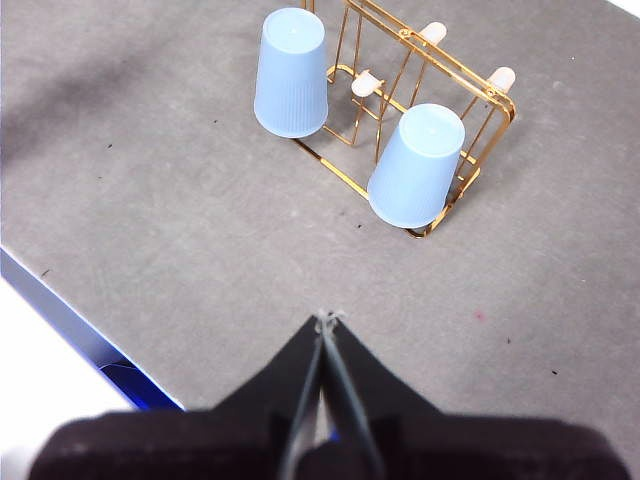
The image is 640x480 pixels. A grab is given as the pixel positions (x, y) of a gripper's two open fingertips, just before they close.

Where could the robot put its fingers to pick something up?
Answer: [[377, 140], [462, 179]]

